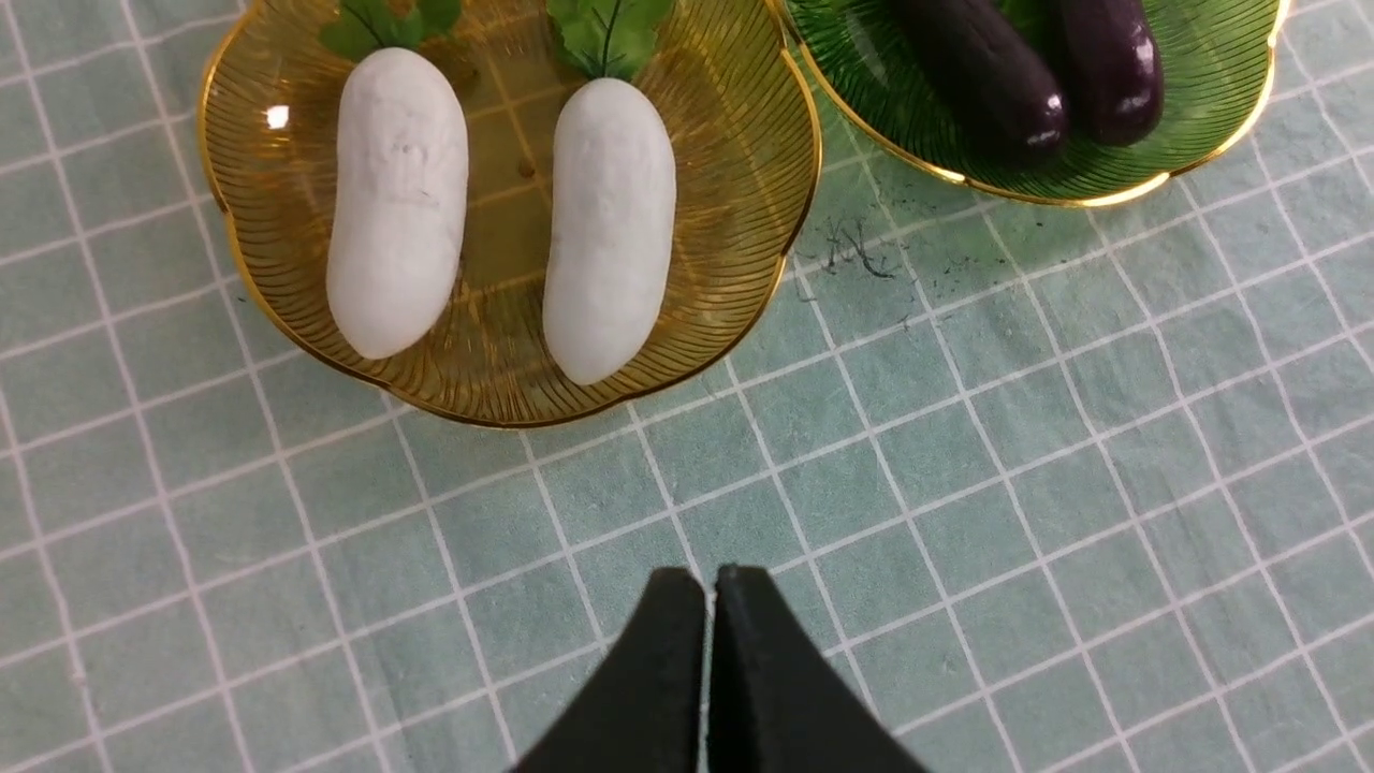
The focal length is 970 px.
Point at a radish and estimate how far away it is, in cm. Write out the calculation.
Location: (613, 148)
Opposite edges: (552, 191), (675, 193)
Size in pixels = sqrt((675 - 552)^2 + (193 - 191)^2) = 123 px
True size: about 4.9 cm
Depth = focal length * true size / size in pixels = 970 * 4.9 / 123 = 38.6 cm
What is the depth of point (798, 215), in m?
0.402
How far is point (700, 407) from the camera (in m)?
0.419
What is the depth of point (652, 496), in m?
0.410
